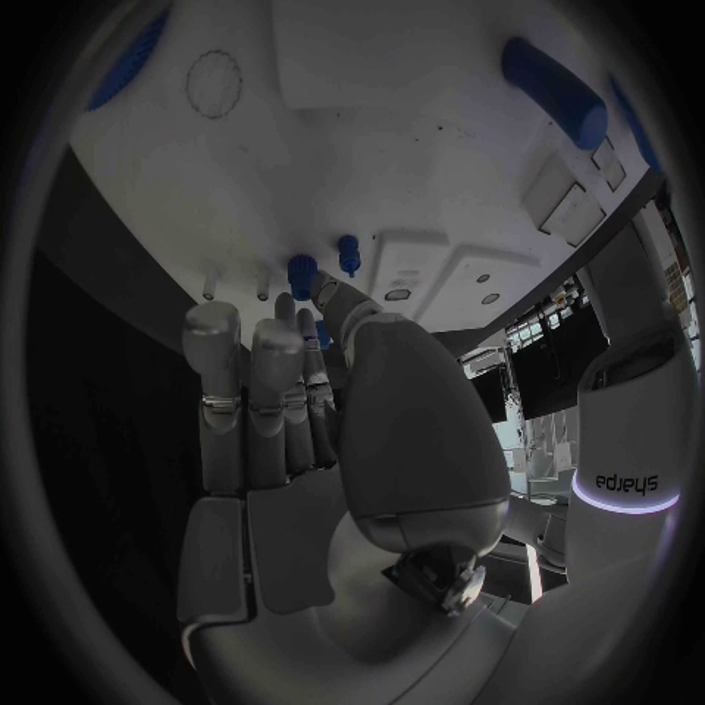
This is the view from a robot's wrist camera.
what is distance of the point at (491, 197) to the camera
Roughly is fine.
4in

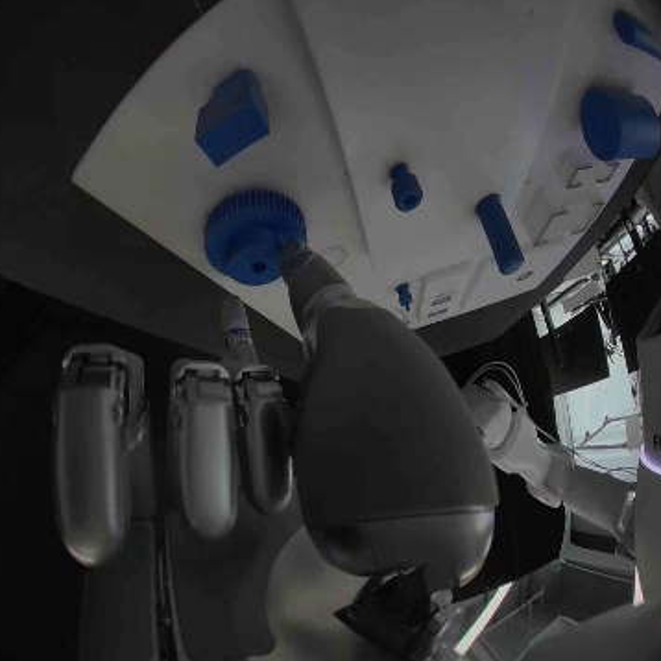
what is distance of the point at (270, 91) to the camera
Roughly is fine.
3in

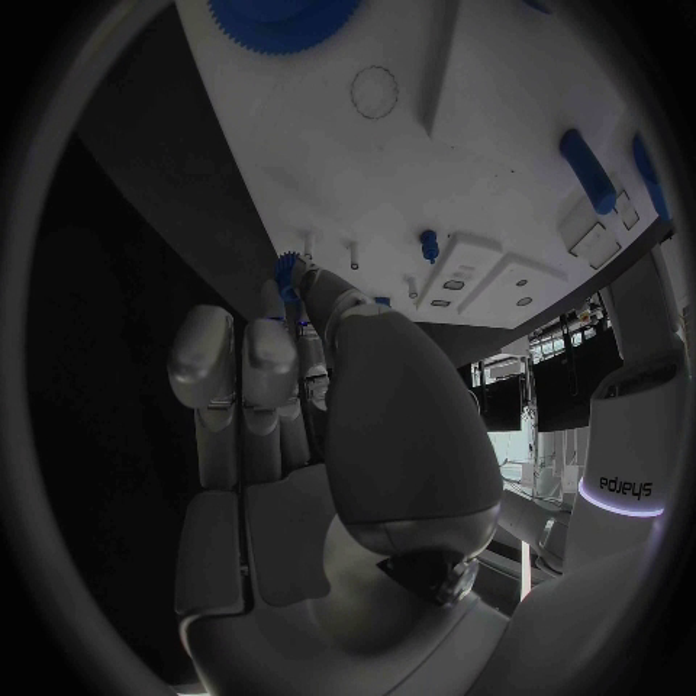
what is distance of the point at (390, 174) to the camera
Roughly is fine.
4in

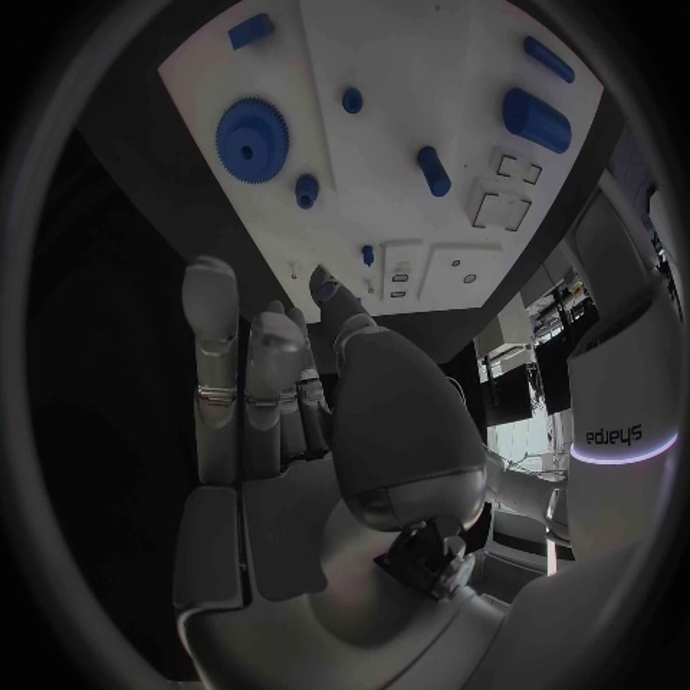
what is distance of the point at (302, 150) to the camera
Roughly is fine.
5in

